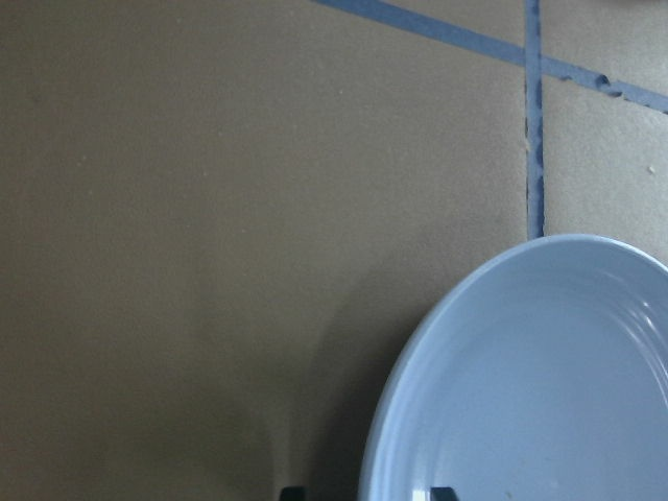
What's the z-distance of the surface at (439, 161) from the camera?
21.1 cm
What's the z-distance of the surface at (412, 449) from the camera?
18.1 cm
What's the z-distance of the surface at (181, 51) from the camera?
17.4 cm
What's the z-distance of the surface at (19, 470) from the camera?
14.0 cm
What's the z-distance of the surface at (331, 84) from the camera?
19.5 cm
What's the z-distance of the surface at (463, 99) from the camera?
22.0 cm
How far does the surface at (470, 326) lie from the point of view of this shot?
19.6 cm
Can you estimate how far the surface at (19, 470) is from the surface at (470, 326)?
16.0 cm
